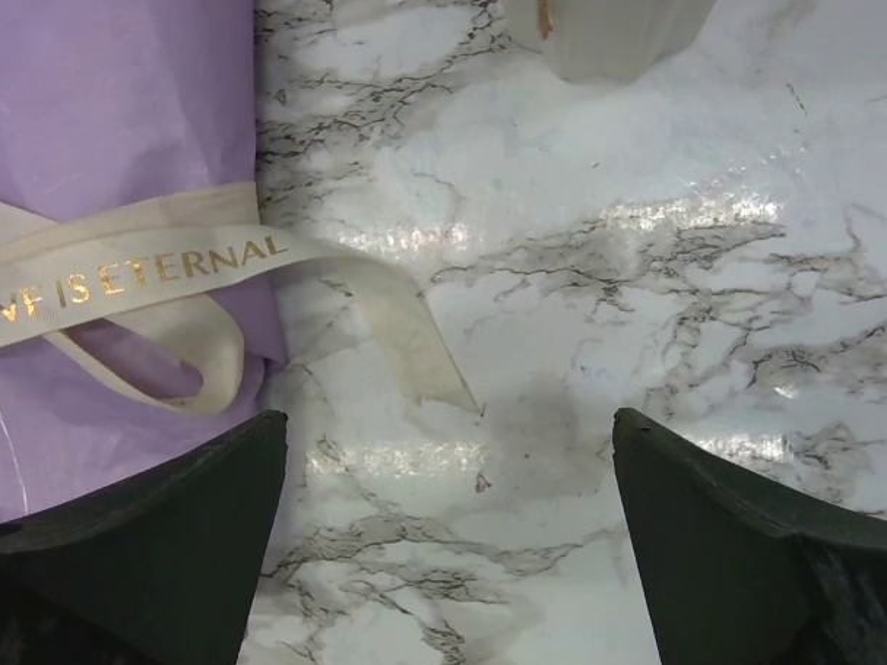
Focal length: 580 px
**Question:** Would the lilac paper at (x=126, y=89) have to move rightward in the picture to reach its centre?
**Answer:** yes

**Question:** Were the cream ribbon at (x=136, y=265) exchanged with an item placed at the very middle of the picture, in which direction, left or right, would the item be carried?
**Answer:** left

